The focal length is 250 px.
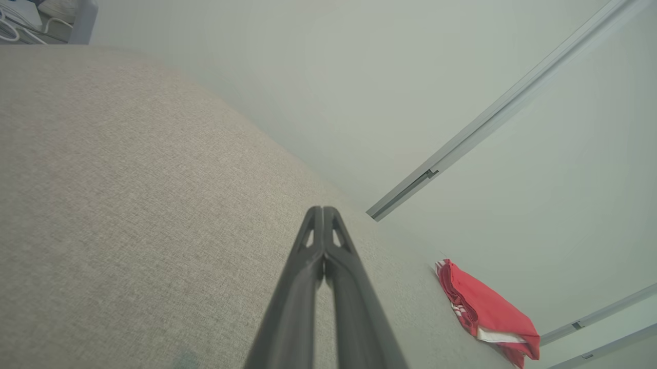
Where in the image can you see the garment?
(485,308)

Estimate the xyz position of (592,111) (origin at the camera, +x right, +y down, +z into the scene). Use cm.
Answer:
(72.7, -23.3, 65.5)

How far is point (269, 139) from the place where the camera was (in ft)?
1.505

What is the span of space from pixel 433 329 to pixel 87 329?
381mm

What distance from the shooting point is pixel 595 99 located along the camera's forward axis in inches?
25.19

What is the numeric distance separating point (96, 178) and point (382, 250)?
0.373 metres

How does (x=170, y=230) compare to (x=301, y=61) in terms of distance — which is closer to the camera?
(x=170, y=230)

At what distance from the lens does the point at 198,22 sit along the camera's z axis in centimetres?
61.2

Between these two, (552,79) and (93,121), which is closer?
(93,121)

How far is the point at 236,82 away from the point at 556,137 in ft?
2.996

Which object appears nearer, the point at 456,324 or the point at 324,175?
the point at 456,324

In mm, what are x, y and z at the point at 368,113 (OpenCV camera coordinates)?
(111, -229, 694)

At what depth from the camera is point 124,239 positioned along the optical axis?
170 millimetres

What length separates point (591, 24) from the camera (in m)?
0.550

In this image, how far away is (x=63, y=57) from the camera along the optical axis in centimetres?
25.6

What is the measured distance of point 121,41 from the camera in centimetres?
64.4

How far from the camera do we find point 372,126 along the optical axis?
70.9 cm

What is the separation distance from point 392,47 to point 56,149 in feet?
2.159
